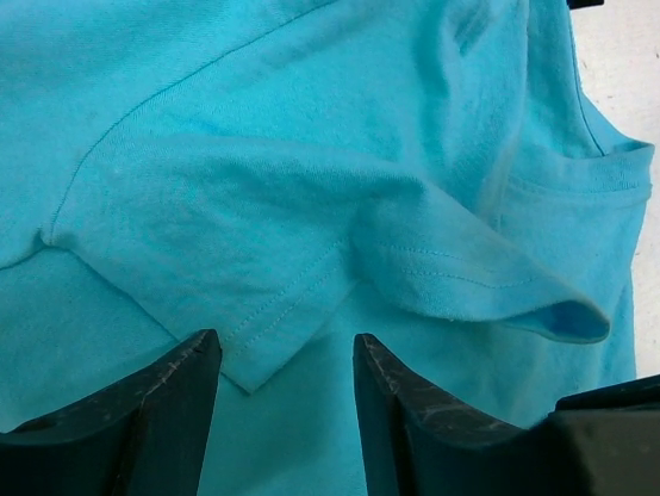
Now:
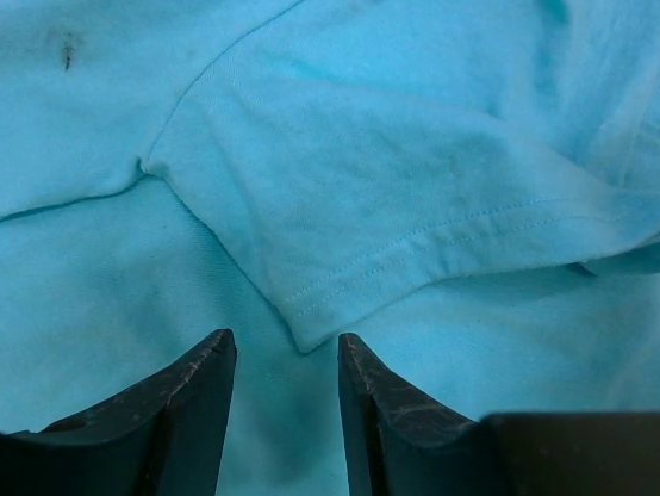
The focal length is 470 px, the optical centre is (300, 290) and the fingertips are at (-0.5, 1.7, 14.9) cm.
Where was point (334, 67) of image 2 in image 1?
[242, 129]
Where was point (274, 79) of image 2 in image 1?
[185, 136]
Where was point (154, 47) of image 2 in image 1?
[48, 107]
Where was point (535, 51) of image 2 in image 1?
[421, 116]
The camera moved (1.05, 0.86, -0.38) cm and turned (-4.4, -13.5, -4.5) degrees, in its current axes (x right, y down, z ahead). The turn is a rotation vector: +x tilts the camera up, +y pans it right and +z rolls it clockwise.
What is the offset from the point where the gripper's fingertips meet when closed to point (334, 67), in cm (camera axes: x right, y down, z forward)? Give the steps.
Same point in image 1: (242, 129)
Lens distortion: small
Without the rotation = (242, 129) rotated by (4.4, 13.5, 4.5) degrees = (368, 87)
Disparity in x = 368 − 334 = 34 px
Pixels from centre = 368 − 300 = 68 px
Depth = (focal length × move right − pixels from centre × move ahead) / disparity = (470 × 1.05 − 68 × (-0.38)) / 34 = (493.5 − (-25.84)) / 34 = 519.34 / 34 = 15.3 cm
Right of the camera = (x − centre x) × depth / focal length = (334 − 300) × 15.3 / 470 = 1.1 cm
Down from the camera = (y − centre y) × depth / focal length = (67 − 290) × 15.3 / 470 = -7.3 cm
From the fingertips = (right, down, depth) − fingertips = (1.1, -7.3, 15.3) − (-0.5, 1.7, 14.9) = (1.6, -9.0, 0.4) cm
Between the fingers? no
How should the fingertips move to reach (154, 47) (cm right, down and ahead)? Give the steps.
Same point in image 1: (48, 107)
Lens distortion: small
Without the rotation = (48, 107) rotated by (4.4, 13.5, 4.5) degrees = (186, 68)
Disparity in x = 186 − 154 = 32 px
Pixels from centre = 186 − 300 = -114 px
Depth = (focal length × move right − pixels from centre × move ahead) / disparity = (470 × 1.05 − (-114) × (-0.38)) / 32 = (493.5 − 43.32) / 32 = 450.18 / 32 = 14.1 cm
Right of the camera ≈ -4.5 cm
Down from the camera ≈ -7.4 cm
From the fingertips = (right, down, depth) − fingertips = (-4.5, -7.4, 14.1) − (-0.5, 1.7, 14.9) = (-4.0, -9.1, -0.8) cm
Between the fingers? no
